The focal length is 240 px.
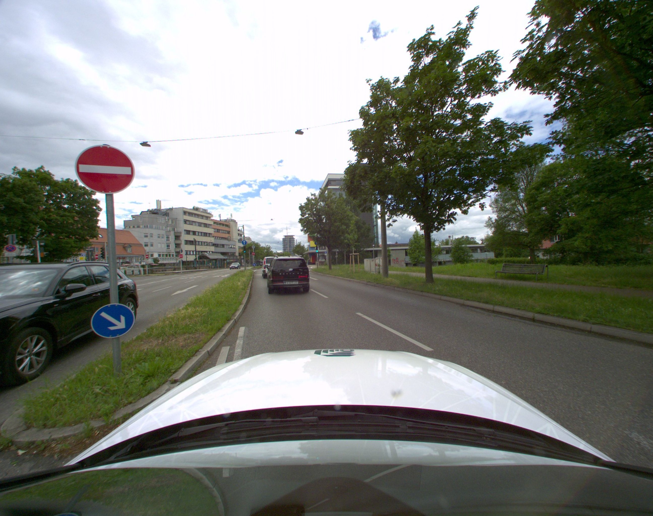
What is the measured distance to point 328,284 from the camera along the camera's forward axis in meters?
14.5

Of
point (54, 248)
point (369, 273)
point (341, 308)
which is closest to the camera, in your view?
point (341, 308)

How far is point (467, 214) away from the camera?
13.3 meters

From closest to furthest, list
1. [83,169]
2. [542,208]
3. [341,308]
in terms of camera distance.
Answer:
[83,169] → [341,308] → [542,208]

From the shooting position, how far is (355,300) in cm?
888

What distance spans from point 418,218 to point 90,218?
34933mm

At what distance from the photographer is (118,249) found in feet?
199

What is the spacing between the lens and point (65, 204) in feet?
89.0

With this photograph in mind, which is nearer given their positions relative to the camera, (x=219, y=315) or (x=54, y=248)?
(x=219, y=315)

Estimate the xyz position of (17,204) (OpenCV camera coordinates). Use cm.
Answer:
(-2550, -414, 1986)

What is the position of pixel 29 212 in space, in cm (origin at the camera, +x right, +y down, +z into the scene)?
(-2562, -370, 2078)

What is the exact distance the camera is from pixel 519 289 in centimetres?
824

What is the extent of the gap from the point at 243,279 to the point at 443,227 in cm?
1134

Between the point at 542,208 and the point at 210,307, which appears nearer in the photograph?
the point at 210,307

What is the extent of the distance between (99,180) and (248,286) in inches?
400

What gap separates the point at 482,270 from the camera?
16075 millimetres

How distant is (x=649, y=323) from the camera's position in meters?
4.39

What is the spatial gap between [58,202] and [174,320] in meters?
31.8

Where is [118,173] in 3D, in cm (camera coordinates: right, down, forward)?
(-272, -105, 313)

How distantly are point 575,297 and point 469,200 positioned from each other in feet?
24.5

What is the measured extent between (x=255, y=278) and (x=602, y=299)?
19794 millimetres

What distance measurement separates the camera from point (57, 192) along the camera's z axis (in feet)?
79.5

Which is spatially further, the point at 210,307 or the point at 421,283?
the point at 421,283
